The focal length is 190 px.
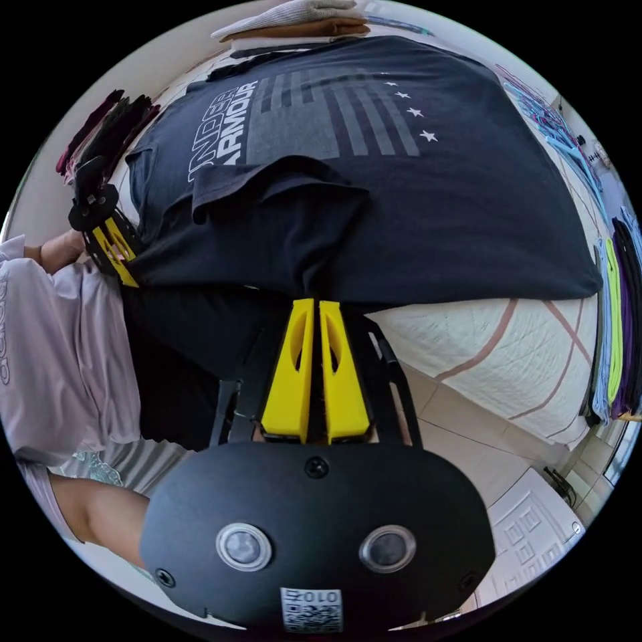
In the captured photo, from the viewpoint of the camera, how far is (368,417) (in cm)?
6.2

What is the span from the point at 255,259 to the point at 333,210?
3.24 inches

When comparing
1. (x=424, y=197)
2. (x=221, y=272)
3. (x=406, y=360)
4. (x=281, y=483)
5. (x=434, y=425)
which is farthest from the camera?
(x=434, y=425)

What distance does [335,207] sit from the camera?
0.455 feet

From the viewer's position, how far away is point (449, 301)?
138 millimetres

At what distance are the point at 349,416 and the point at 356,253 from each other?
12.5cm

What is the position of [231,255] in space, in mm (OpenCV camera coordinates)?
(-88, -70, 164)

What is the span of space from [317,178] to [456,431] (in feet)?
3.503

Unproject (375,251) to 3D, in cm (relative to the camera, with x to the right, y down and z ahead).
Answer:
(4.4, -6.1, 14.1)

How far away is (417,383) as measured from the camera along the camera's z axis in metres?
0.694

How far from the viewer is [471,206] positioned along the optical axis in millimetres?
121

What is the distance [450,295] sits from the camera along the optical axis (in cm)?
13.4

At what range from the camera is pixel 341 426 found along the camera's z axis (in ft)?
0.196

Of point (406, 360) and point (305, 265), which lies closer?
point (305, 265)

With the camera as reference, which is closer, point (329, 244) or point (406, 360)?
point (329, 244)

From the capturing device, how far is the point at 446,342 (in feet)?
0.534

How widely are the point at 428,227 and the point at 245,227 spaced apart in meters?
0.166

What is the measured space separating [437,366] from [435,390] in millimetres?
644

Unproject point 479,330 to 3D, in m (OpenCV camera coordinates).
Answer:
(0.153, 0.003, 0.144)

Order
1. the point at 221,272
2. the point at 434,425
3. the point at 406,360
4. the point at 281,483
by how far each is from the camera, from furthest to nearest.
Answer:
the point at 434,425 > the point at 406,360 > the point at 221,272 > the point at 281,483

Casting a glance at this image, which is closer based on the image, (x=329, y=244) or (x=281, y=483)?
(x=281, y=483)

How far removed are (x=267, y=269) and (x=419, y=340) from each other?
16.6cm

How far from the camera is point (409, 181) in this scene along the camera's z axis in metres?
0.127
